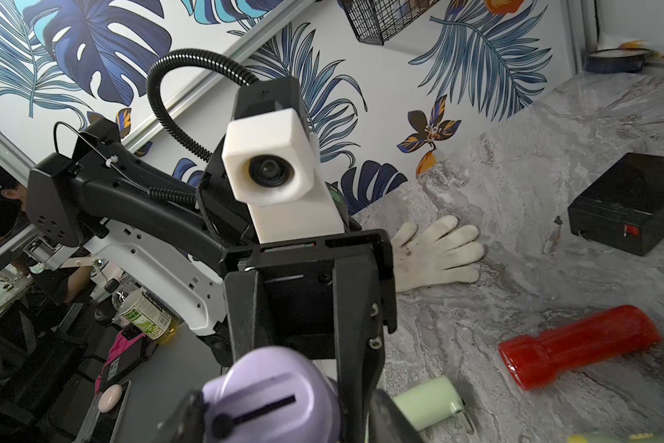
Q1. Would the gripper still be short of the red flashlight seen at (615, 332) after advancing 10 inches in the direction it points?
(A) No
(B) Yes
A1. A

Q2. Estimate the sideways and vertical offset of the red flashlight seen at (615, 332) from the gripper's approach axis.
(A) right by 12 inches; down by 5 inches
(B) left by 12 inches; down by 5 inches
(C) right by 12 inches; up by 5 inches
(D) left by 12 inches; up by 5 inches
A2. A

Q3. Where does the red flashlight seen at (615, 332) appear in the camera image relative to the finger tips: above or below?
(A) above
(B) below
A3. A

